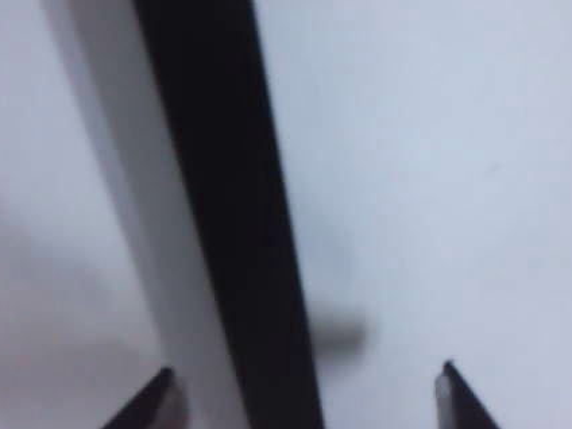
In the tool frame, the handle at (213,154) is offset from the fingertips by 0.014 meters to the left, 0.033 meters up and 0.014 meters forward.
